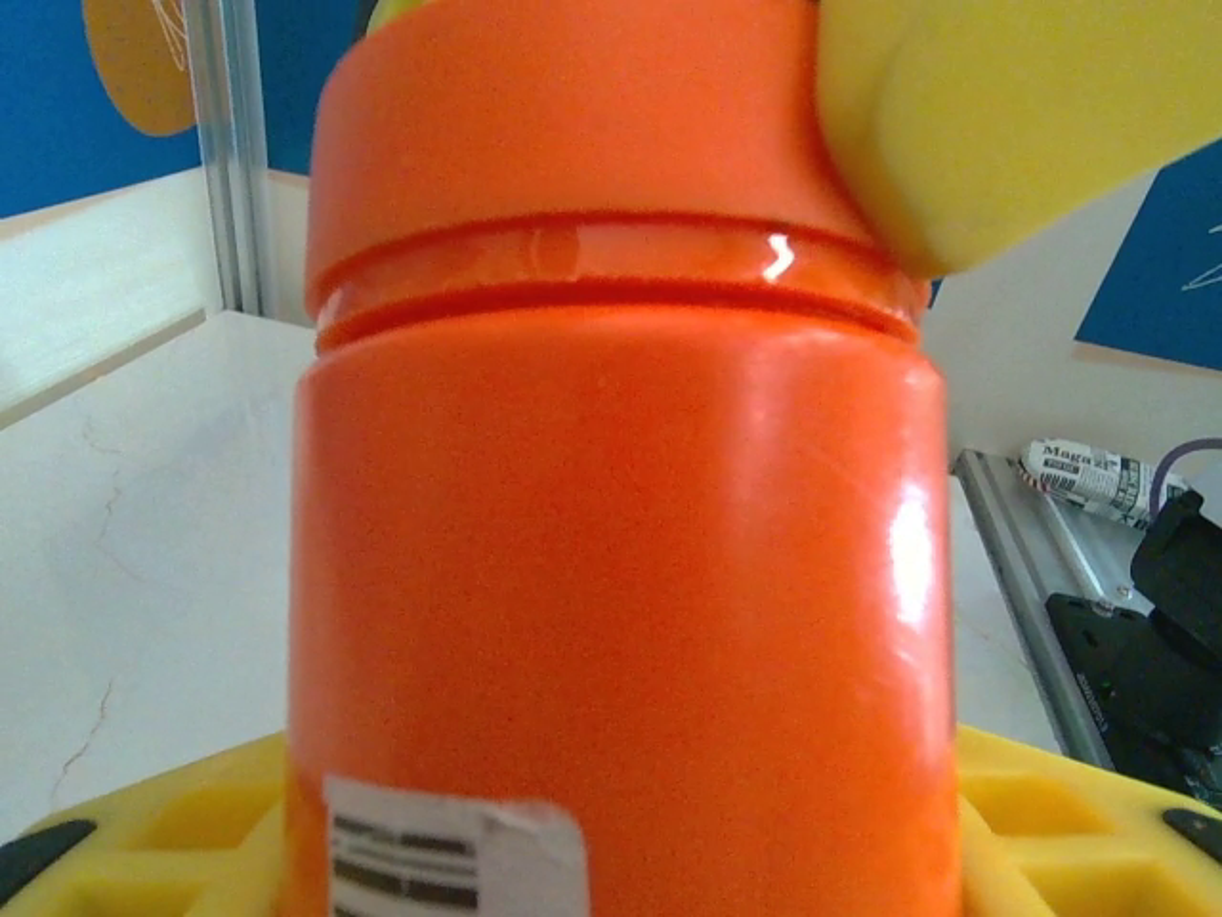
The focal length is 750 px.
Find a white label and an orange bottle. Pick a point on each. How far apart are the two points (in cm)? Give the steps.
White label: pixel (413, 854), depth ≈ 4.9 cm
Orange bottle: pixel (621, 654), depth ≈ 4.7 cm
Difference across the image ≈ 1.9 cm
Depth difference = 4.9 − 4.7 = 0.2 cm
Distance = √(difference across the image² + depth difference²) = √(1.9² + 0.2²) = 1.9 cm
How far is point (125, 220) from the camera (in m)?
0.61
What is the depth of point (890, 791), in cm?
5.0
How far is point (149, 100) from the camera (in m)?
0.61
